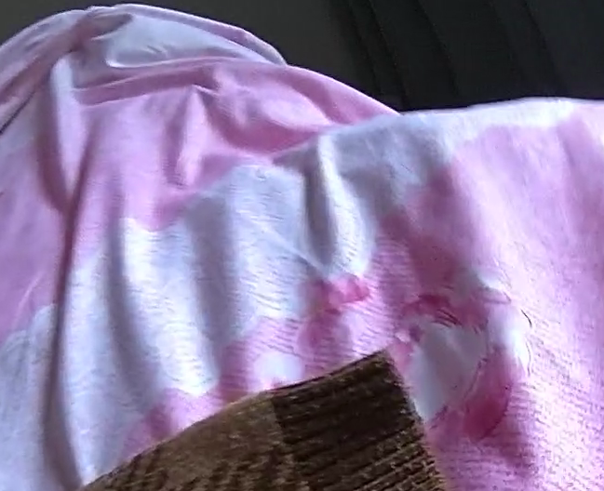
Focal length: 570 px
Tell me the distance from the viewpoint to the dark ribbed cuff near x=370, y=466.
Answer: approx. 7.2 in
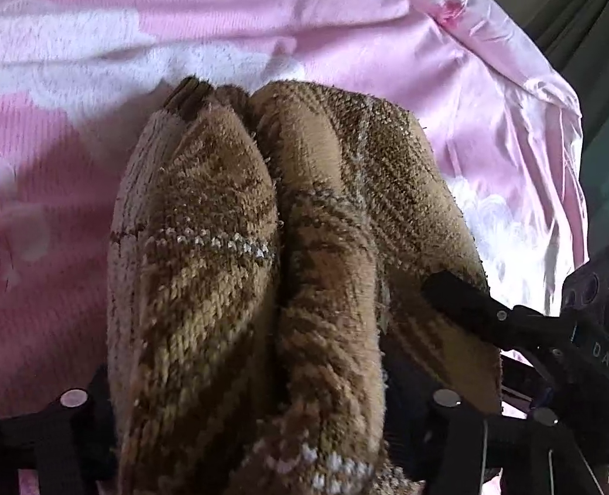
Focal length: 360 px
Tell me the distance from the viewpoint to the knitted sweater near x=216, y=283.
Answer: approx. 3.2 in
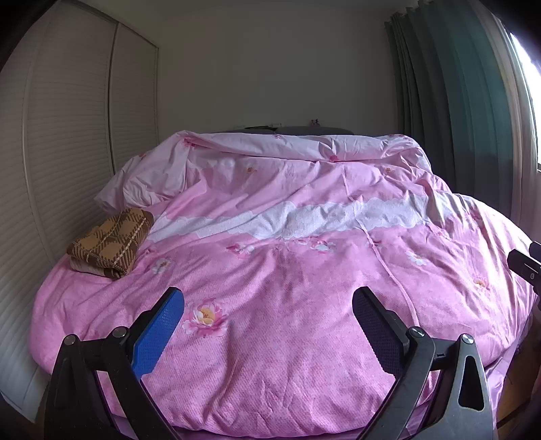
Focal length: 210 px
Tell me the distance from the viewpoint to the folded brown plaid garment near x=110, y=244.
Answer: approx. 17.2 in
